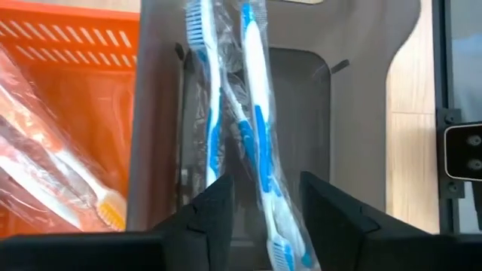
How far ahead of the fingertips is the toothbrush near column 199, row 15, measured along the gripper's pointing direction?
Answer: Along where the gripper points, the separation between its tips and the toothbrush near column 199, row 15 is 5.7 centimeters.
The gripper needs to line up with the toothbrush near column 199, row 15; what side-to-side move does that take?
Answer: Centering the tool tip on the toothbrush near column 199, row 15 calls for a sideways translation of 3.5 centimeters left.
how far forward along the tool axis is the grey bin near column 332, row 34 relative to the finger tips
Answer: The axial distance from the jaws to the grey bin near column 332, row 34 is 8.7 centimeters.
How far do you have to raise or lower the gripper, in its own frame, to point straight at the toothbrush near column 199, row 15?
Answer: The gripper's vertical error to the toothbrush near column 199, row 15, expressed in its own frame, is 7.4 centimeters up.
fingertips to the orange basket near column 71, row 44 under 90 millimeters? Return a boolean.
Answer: false
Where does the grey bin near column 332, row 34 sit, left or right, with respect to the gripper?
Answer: To center on the grey bin near column 332, row 34, the arm must translate right.
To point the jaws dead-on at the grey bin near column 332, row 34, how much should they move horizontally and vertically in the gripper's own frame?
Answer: To center the grey bin near column 332, row 34 on the tool axis, the gripper moves 5.2 centimeters right and 6.6 centimeters up.
